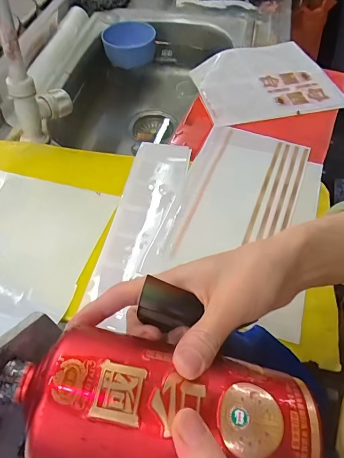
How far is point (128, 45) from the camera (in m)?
0.688
